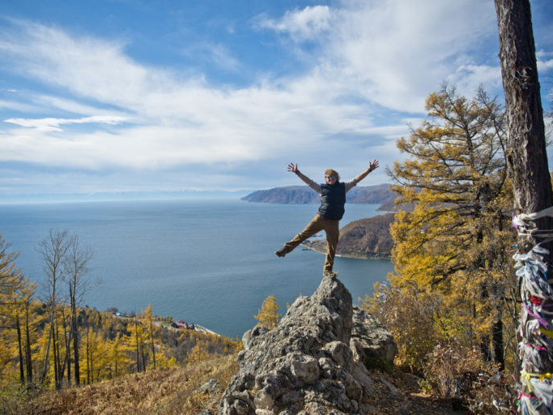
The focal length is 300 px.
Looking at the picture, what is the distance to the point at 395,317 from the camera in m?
8.29

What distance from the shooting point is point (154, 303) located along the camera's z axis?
5704cm

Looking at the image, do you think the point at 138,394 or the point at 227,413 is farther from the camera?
the point at 138,394

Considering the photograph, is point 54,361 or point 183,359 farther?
point 183,359

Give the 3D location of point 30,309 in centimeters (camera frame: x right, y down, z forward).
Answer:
(-1869, 771, 2218)

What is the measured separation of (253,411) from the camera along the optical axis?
404cm

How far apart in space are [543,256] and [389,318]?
19.8ft

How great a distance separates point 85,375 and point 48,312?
25.3 feet

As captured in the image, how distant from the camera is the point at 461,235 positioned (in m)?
10.7

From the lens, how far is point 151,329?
29.5m

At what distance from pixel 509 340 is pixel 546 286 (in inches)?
139

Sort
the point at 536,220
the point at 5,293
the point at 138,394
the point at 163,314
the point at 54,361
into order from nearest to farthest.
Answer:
the point at 536,220, the point at 138,394, the point at 5,293, the point at 54,361, the point at 163,314

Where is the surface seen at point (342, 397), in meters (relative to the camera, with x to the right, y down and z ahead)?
(0.86, 2.51, 4.05)

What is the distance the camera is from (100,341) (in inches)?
1137

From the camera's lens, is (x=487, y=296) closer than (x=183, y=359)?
Yes

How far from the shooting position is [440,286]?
1133 centimetres

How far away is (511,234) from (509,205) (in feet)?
4.30

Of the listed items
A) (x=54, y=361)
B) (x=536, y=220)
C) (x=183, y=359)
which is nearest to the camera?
(x=536, y=220)

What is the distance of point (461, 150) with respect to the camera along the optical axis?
10.6 metres

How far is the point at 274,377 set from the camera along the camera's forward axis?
4123mm

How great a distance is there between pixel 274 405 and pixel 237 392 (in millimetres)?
569

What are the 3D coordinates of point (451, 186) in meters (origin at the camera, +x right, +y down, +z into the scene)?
(6.14, -0.73, 11.00)

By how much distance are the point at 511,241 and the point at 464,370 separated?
16.7 feet
